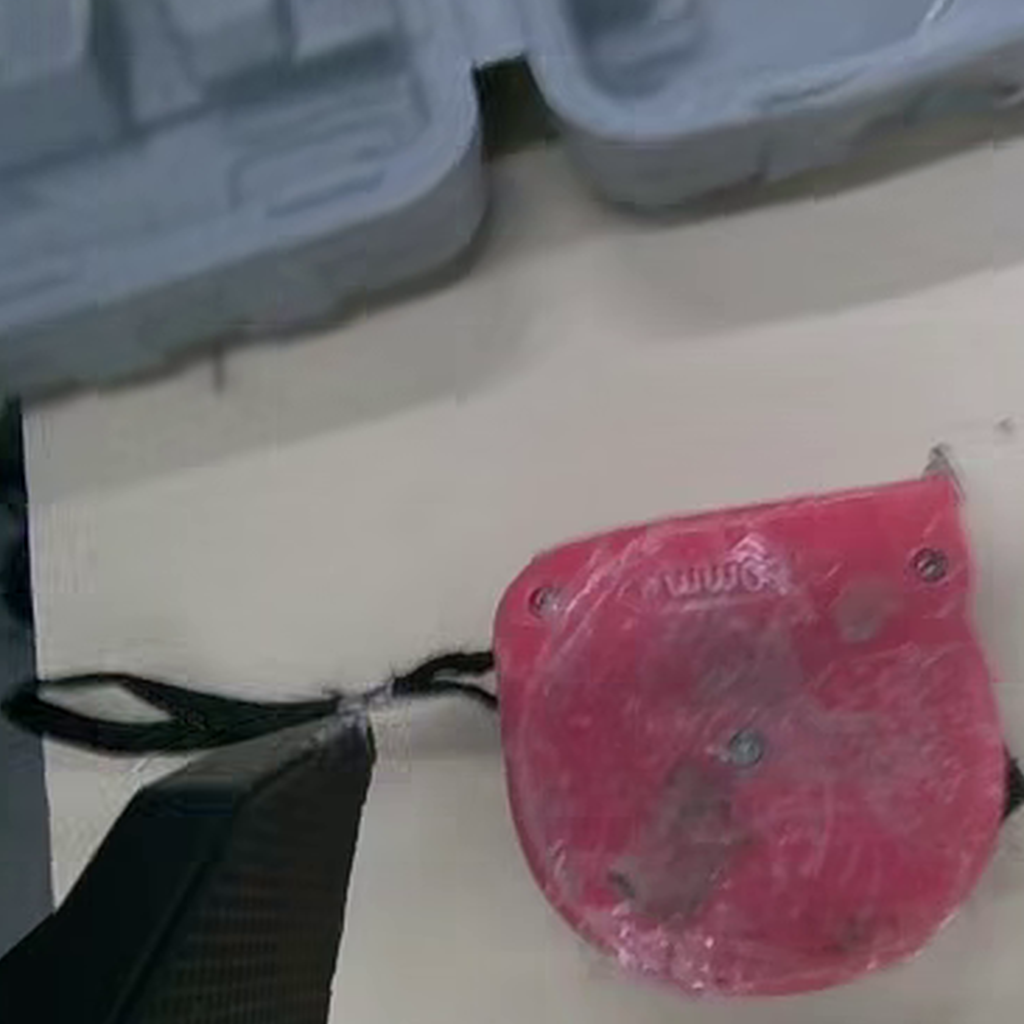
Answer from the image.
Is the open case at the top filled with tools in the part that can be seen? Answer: No, the visible part of the case looks empty.
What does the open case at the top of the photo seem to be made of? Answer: Molded plastic
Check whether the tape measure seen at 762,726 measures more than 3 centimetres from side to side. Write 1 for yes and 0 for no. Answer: 1
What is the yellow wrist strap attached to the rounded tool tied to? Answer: The strap is black, not yellow.
